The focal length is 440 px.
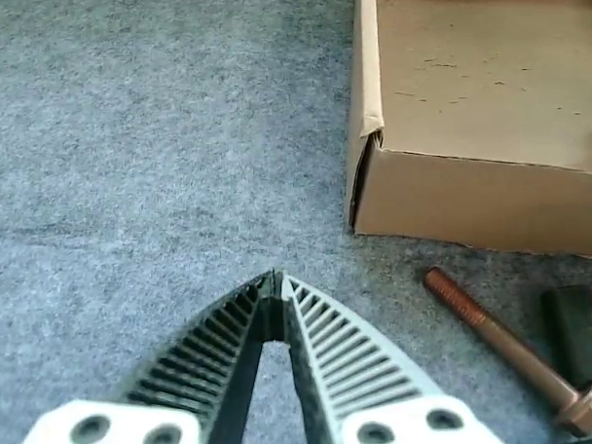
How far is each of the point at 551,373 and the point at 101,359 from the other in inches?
6.12

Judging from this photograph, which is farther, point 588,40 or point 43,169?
point 588,40

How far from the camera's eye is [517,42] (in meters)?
0.231

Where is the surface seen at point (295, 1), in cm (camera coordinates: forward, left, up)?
(25.3, 0.0, 12.7)

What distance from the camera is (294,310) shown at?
0.365 feet

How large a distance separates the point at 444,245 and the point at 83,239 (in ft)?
0.485

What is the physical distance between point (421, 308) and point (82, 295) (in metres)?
0.130

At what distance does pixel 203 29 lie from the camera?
0.791 ft

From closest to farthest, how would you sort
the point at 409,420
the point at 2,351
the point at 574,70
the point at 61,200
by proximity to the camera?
the point at 409,420
the point at 2,351
the point at 61,200
the point at 574,70

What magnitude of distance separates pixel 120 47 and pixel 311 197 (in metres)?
0.137

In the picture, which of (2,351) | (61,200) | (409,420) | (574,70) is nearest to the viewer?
(409,420)

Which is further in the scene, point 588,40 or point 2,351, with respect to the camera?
point 588,40

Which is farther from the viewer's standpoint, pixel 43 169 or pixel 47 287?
pixel 43 169

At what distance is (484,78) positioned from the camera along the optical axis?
219 mm

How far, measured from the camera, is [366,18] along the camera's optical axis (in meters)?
0.156

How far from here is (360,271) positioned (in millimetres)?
176

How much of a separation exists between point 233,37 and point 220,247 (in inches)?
4.94

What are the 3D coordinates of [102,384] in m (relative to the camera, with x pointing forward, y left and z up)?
(0.155, 0.067, -0.056)

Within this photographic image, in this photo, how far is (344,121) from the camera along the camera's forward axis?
211mm

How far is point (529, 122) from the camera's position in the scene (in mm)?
205

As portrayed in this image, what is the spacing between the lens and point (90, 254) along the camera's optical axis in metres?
0.178

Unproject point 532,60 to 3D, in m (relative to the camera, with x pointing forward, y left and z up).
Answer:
(0.224, -0.120, 0.082)
